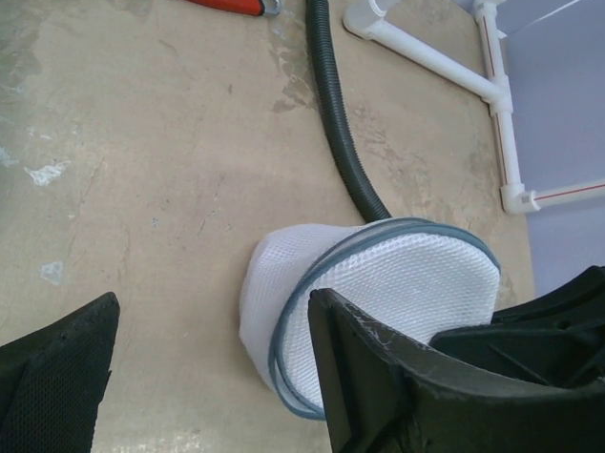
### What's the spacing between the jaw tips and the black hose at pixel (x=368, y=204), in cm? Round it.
About 34 centimetres

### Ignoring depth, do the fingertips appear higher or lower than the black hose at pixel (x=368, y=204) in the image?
Lower

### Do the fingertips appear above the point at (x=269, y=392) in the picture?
Yes

